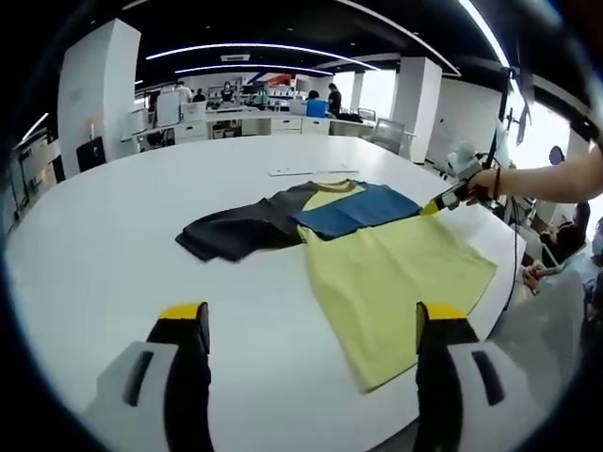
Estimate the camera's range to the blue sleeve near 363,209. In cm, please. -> 40.0
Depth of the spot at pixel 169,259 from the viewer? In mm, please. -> 238
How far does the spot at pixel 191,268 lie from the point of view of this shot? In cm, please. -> 23.3
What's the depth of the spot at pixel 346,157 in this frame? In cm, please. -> 75.0
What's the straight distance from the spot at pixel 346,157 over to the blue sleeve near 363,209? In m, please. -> 0.420
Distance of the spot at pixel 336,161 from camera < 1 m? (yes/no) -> Yes
